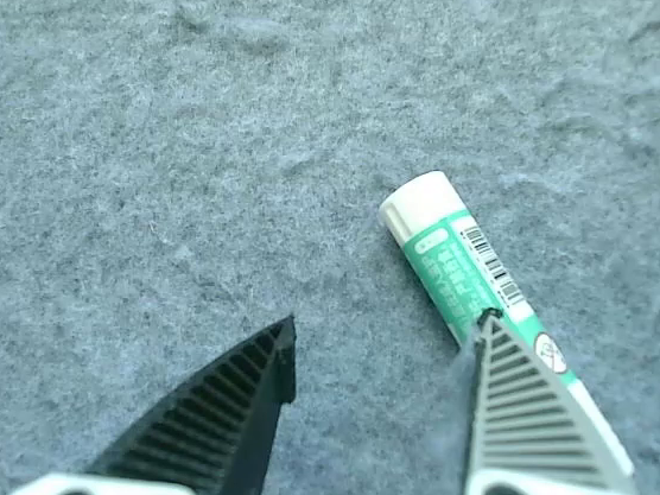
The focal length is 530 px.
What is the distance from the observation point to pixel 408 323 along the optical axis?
0.483ft

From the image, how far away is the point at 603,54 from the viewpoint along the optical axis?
154 millimetres

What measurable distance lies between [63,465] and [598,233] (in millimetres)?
164

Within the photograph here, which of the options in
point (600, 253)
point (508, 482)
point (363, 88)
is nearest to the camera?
point (508, 482)

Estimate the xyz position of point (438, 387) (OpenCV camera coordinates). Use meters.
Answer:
(0.029, 0.037, 0.143)

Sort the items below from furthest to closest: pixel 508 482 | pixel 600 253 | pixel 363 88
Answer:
1. pixel 363 88
2. pixel 600 253
3. pixel 508 482

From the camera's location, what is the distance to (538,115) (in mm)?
153

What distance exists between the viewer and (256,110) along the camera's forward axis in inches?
6.61

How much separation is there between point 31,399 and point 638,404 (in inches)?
6.65

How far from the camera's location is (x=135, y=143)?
0.567 ft

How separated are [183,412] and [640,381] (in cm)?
11.1

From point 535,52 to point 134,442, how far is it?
145 millimetres

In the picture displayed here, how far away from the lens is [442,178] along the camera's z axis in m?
0.142

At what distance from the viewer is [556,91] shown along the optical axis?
0.505ft

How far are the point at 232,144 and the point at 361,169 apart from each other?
0.137 ft

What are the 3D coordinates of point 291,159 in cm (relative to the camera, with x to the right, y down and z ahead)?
(-1.2, -2.7, 16.3)

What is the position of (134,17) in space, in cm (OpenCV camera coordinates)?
(-6.7, -7.9, 18.3)

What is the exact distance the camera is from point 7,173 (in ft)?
0.587

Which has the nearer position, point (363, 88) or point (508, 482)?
point (508, 482)

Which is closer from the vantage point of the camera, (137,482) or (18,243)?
(137,482)

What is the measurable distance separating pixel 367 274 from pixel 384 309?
0.011 meters

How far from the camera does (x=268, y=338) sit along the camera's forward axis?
0.121m

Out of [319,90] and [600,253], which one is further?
[319,90]
